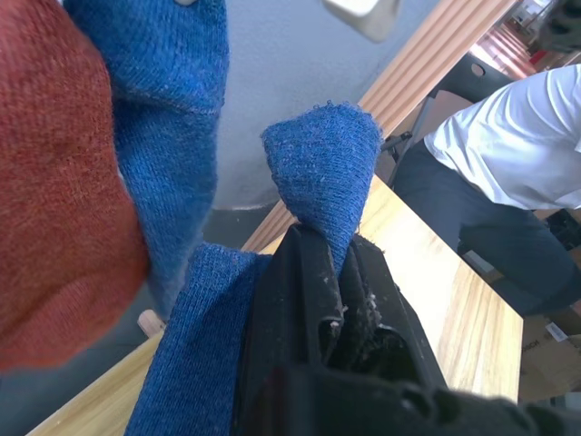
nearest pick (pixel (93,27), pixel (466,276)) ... Pixel (93,27)
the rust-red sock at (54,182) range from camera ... 7.5 centimeters
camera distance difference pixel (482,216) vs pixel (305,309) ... 83.3 centimeters
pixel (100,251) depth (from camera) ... 10.4 centimeters
